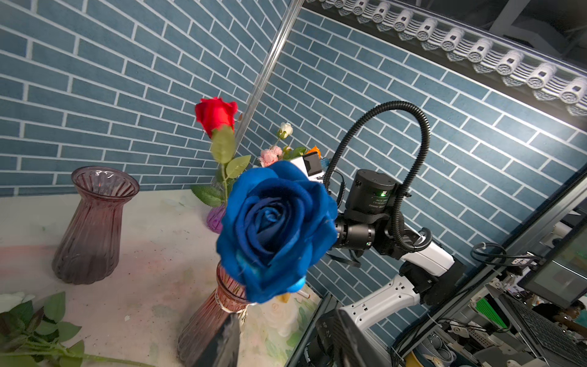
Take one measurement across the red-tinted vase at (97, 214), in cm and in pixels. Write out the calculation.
True size ≈ 22.6 cm
Endpoints: (83, 283), (108, 168)
Apparent size = √((108 - 83)² + (283 - 168)²) = 118 px
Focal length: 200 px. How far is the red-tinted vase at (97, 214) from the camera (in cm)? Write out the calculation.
Depth = focal length × true size / apparent size = 200 × 22.6 / 118 = 38.3 cm
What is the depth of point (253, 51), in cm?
81.2
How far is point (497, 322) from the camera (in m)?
0.626
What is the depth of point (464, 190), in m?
0.645
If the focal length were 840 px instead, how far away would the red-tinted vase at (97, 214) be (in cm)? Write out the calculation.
Depth = focal length × true size / apparent size = 840 × 22.6 / 118 = 160.9 cm
